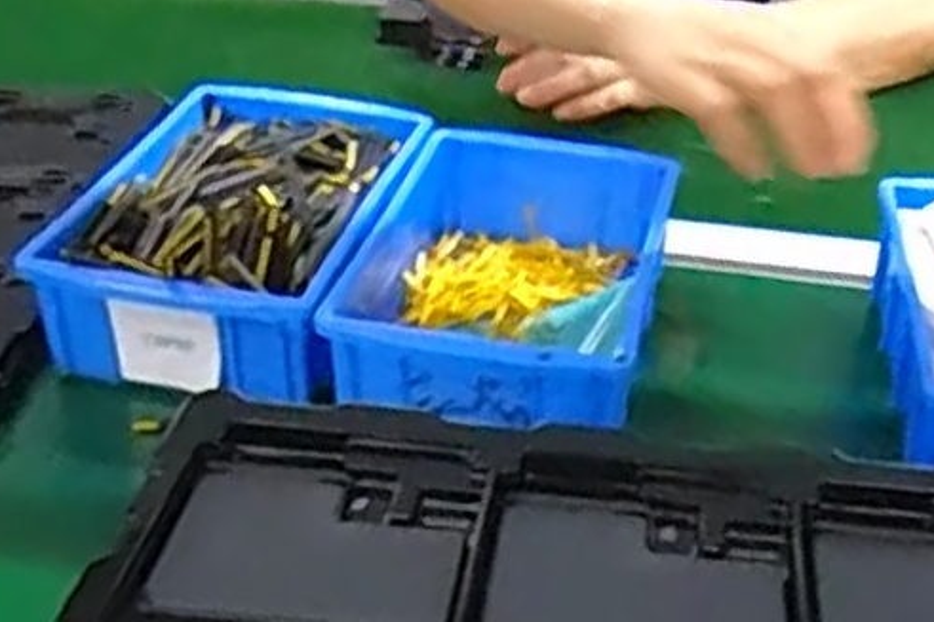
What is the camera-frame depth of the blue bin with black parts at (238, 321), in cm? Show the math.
Edge pixels: (55, 363), (431, 120)
Real size across the view ≈ 22.7 cm
Apparent size = √((431 − 55)² + (363 − 120)²) = 448 px
Focal length ≈ 1330 px
Depth = focal length × real size / apparent size = 1330 × 22.7 / 448 = 67.4 cm
